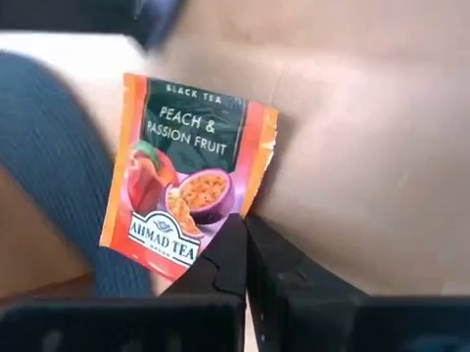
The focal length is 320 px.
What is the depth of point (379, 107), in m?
0.083
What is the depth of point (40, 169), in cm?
19.0
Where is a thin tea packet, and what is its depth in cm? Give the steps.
Position in the image: (199, 133)
Edges: (163, 275), (204, 90)
Span in pixels = sqrt((204 - 163)**2 + (275 - 90)**2) = 189 px
True span ~ 7.3 cm
Distance = focal length * true span / span in pixels = 320 * 7.3 / 189 = 12.4 cm
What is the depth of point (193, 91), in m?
0.116
